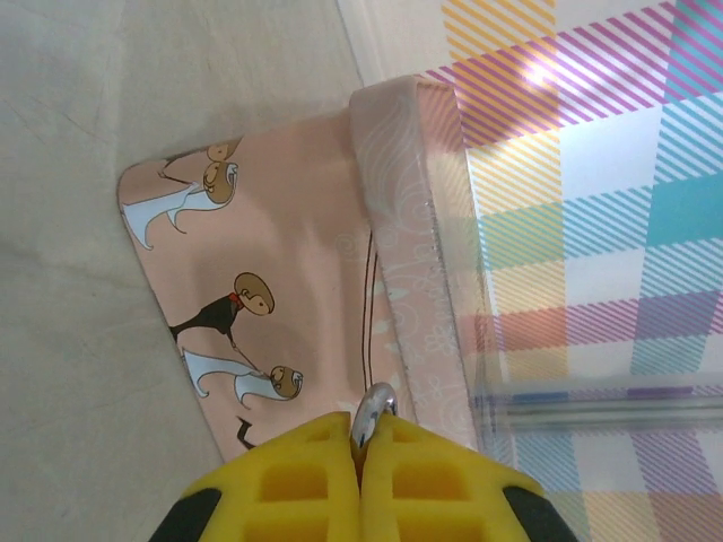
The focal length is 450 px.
- the key @ x=373, y=409 camera range: 8.6 cm.
- the key @ x=373, y=409 → pixel x=86, y=413 length: 7.1 cm.
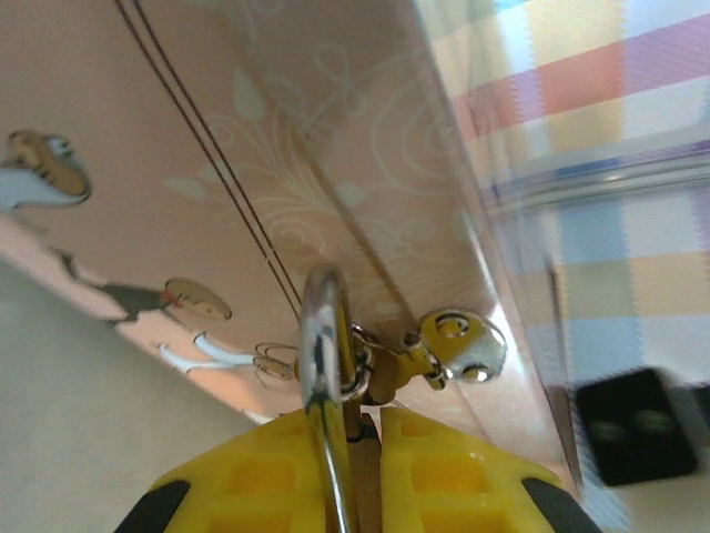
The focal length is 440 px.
- the padlock @ x=321, y=355 camera range: 6.1 cm.
- the pink tin @ x=277, y=167 → pixel x=104, y=280 length: 5.5 cm.
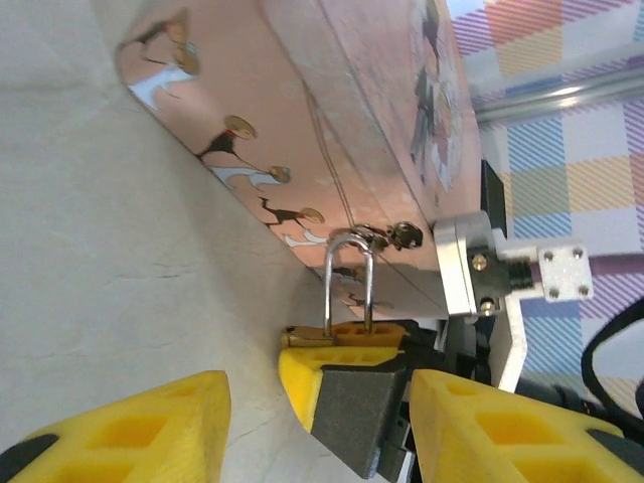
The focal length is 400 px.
- the pink tin @ x=332, y=101 camera range: 13.2 cm.
- the pink tin @ x=332, y=101 → the small hasp @ x=387, y=236 length: 8.1 cm.
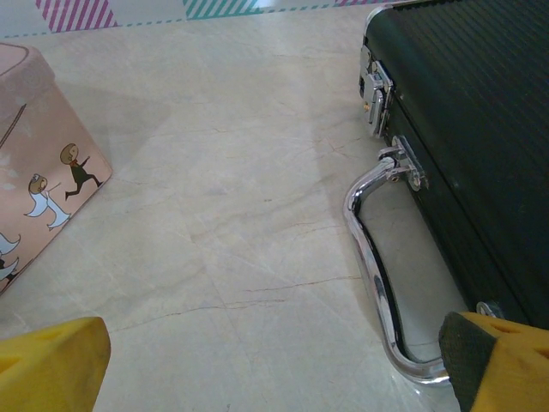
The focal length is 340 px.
- the black case @ x=464, y=128 camera range: 13.4 cm.
- the black case @ x=464, y=128 → pixel x=366, y=161 length: 8.3 cm.
